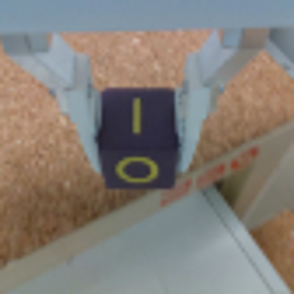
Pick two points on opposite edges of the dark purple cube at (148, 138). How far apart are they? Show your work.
Physical size: about 3.5 cm
Opposite edges: (99, 138), (176, 138)
Apparent size = 176 - 99 = 77 px
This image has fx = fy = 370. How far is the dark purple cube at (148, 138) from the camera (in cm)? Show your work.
Depth = focal length * physical size / apparent size = 370 * 3.5 / 77 = 16.8 cm
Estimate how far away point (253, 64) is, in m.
0.267
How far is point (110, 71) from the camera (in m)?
0.255
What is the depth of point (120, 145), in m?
0.166
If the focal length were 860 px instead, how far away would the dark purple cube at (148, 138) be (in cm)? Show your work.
Depth = focal length * physical size / apparent size = 860 * 3.5 / 77 = 39.1 cm
